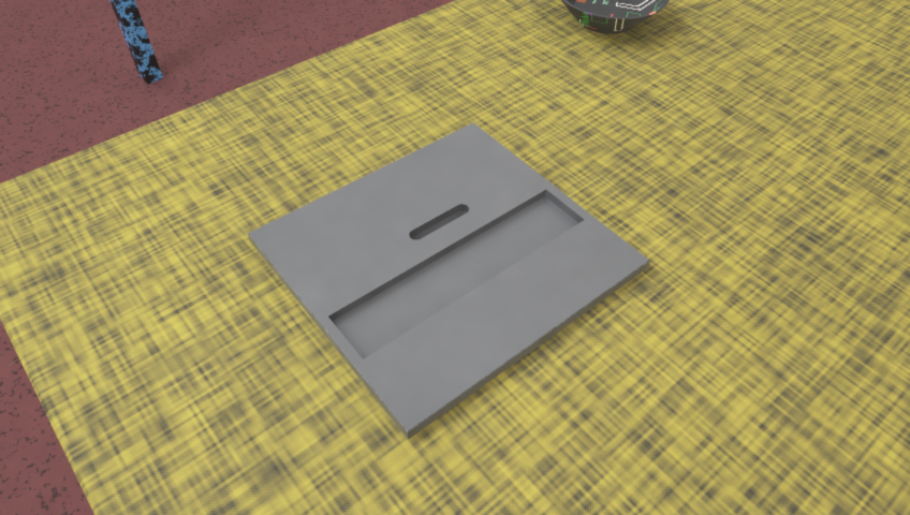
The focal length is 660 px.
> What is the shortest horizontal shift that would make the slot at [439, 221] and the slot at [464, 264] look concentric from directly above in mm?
approx. 39 millimeters
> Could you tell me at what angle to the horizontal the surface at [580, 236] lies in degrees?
approx. 0 deg
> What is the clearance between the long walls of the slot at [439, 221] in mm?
approx. 9 millimeters
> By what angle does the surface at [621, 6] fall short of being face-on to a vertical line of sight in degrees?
approx. 0 deg
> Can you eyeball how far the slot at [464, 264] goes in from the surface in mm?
approx. 6 millimeters
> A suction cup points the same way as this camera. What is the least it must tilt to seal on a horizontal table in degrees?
approx. 41 deg
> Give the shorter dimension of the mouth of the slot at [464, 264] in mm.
approx. 36 millimeters
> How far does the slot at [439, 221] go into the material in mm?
approx. 6 millimeters
